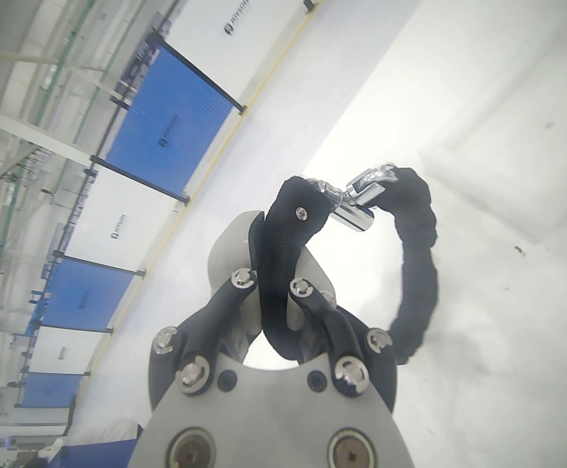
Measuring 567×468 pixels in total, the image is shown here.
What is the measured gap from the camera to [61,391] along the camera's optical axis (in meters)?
3.074

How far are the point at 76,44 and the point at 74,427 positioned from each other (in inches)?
308.34

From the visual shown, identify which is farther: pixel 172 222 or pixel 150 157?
pixel 172 222

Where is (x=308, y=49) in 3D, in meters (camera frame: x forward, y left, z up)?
(2.091, -0.334, 1.888)

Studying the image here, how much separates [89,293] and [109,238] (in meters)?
1.028

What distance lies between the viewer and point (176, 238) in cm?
284.7

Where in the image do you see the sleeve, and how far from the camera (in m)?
[276, 261], 0.101 m

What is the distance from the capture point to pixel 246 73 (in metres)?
2.517

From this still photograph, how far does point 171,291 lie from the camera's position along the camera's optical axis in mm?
2348

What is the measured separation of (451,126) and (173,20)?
286.3 centimetres

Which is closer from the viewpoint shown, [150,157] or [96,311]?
[150,157]

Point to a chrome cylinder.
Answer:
(359, 202)

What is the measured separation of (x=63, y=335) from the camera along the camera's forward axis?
283.0 centimetres

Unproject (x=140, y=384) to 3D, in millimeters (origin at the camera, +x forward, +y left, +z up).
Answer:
(2089, 1405, -1567)

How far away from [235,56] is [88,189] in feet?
7.631

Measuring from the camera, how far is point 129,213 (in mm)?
2788

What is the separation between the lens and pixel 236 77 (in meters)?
2.493

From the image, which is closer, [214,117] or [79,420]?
[214,117]

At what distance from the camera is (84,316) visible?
126.31 inches
